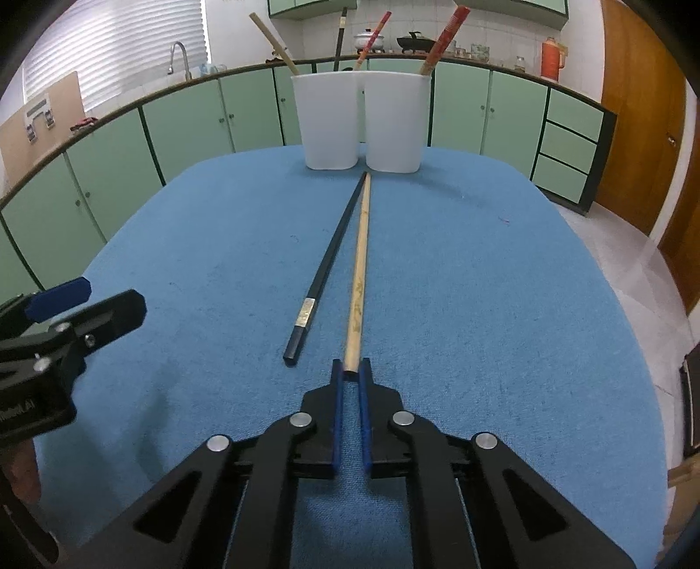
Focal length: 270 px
> For this image, determine the depth of the point at (460, 128). I need it in centimetres.
136.2
> Which sits further from the lens, the point at (415, 300) or the point at (177, 210)?
point at (177, 210)
> Is it the point at (488, 297) or the point at (340, 128) that's closer to the camera?
point at (488, 297)
> Give me the range from the camera to the point at (342, 367). I need it in centimetres.
11.8
> For this image, determine the depth of the point at (365, 313). I need it in centimetres.
15.1
> Straight-line distance, the point at (488, 297) to the point at (342, 367) in centimetres?
10.2
> How far do you reckon the point at (460, 128) is from the point at (340, 128) in centimetres?
159.6
> How far would I have to move to get from the point at (365, 313) to the point at (177, 210) in a straight line in centimetres?
27.6
